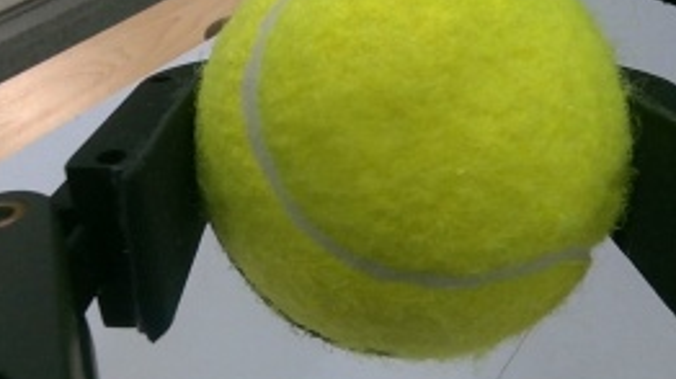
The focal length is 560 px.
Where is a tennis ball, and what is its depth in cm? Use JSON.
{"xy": [414, 119], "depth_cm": 7.7}
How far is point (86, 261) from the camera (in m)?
0.078
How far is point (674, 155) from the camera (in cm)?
8.6
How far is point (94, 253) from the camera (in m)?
0.079
